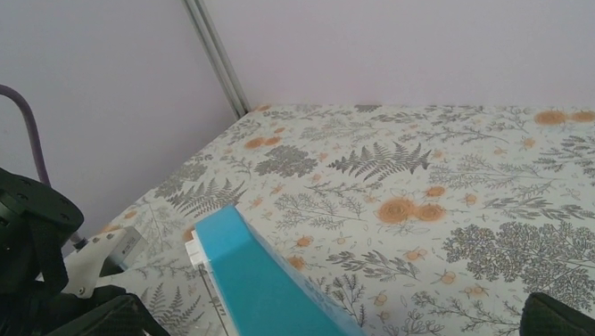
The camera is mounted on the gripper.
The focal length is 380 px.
Given the spot at pixel (494, 79) and the spot at pixel (276, 26), the farther one from the lens is the spot at pixel (276, 26).
Measured from the camera, the spot at pixel (362, 200) is 0.499 m away.
The spot at pixel (101, 269) appears at a camera distance of 0.349 m.
The scene depth at the spot at pixel (482, 258) is 0.362 m.
The distance from the camera to the spot at pixel (204, 201) is 0.629 m.
Seen from the camera, the spot at pixel (271, 233) lies at a depth of 0.505 m.
